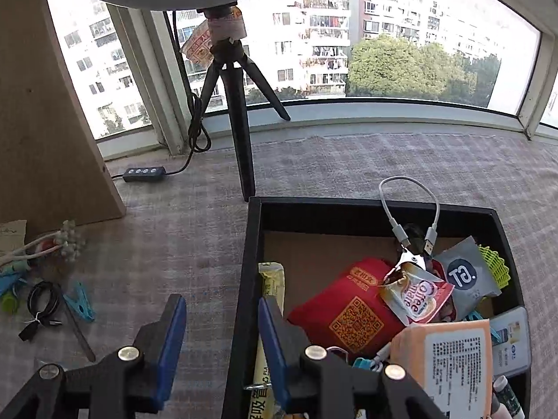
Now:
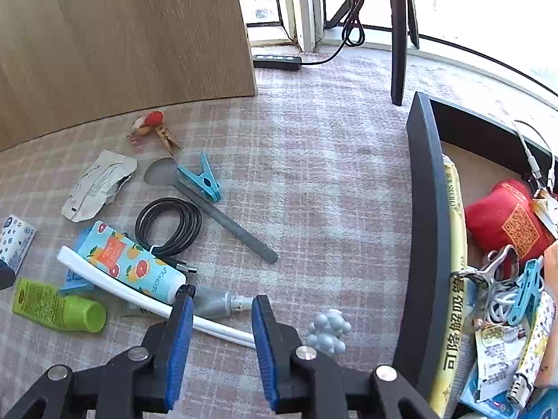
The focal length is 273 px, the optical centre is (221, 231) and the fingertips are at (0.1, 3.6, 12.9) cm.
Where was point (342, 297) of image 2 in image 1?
[176, 396]
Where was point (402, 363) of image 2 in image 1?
out of view
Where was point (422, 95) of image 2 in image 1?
[254, 199]
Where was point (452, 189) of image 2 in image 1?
[273, 296]
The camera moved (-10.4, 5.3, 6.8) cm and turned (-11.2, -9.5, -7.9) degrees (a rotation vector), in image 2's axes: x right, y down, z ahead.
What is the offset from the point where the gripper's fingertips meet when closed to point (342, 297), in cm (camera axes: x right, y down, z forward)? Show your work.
Match in image 1: (176, 396)
Lens distortion: too large to triangulate
Depth by eye ~ 17.5 cm
Right of the camera ~ 8.5 cm
Down from the camera ~ 4.6 cm
Offset = (right, down, depth) - fingertips = (8.5, 4.6, 17.5) - (0.1, 3.6, 12.9) = (8.4, 1.0, 4.6) cm
Would closing now pinch that exact spot? no
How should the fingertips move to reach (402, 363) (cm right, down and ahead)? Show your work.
Match in image 1: out of view, so can't triangulate
Depth by eye ~ 12.6 cm
Right of the camera ~ 11.2 cm
Down from the camera ~ 8.1 cm
Offset = (right, down, depth) - fingertips = (11.2, 8.1, 12.6) - (0.1, 3.6, 12.9) = (11.1, 4.5, -0.3) cm
Would closing now pinch that exact spot? no
